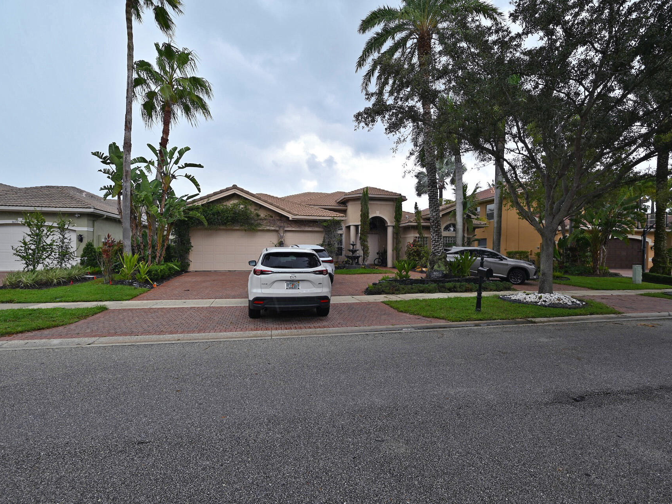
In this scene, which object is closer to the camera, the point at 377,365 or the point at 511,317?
the point at 377,365

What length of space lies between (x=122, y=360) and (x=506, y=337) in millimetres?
6638

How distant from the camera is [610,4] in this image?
24.5 feet

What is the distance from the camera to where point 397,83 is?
10219mm

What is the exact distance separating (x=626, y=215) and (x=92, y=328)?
75.6ft

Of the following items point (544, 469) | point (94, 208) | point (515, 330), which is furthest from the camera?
point (94, 208)

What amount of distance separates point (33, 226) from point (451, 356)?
50.0 ft

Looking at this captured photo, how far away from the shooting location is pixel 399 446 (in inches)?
116

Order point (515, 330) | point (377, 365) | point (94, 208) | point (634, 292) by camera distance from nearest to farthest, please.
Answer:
point (377, 365)
point (515, 330)
point (634, 292)
point (94, 208)

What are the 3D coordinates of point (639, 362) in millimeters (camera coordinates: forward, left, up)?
(5311, -4571, -1661)

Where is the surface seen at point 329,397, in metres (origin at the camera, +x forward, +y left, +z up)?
(3.90, 0.07, -1.63)

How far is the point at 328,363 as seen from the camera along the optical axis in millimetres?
5045

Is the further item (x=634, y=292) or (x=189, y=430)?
(x=634, y=292)

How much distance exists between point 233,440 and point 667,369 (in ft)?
19.4

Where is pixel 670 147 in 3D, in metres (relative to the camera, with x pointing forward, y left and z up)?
(8.87, -8.38, 2.63)

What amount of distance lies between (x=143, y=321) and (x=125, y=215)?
7600 mm

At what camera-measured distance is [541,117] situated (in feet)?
29.0

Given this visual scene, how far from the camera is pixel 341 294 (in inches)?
454

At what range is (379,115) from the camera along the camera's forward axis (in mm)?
10585

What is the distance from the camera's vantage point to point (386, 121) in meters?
10.7

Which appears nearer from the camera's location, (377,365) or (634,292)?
(377,365)

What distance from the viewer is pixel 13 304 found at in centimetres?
883

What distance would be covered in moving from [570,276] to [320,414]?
17938 millimetres
